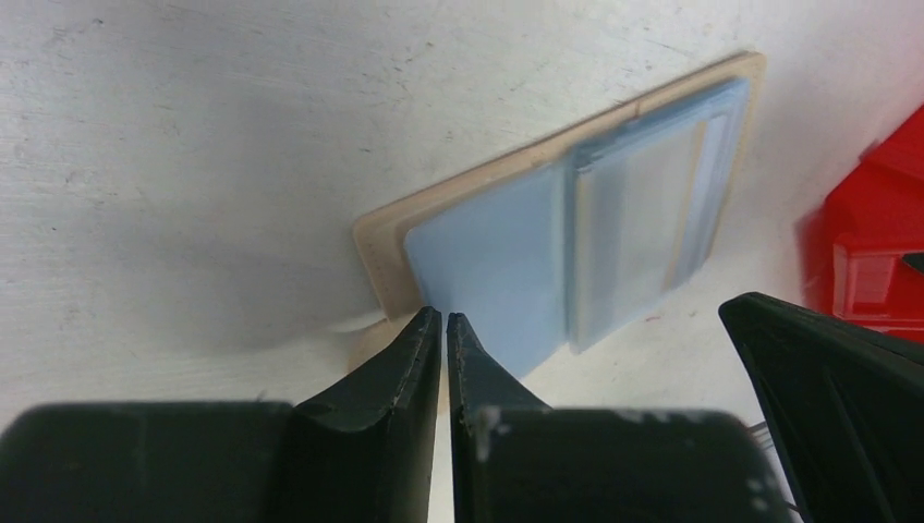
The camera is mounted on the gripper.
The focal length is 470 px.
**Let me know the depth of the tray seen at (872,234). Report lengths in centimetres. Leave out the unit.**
25.5

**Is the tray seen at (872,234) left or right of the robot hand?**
right

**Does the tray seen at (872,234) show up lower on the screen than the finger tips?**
no

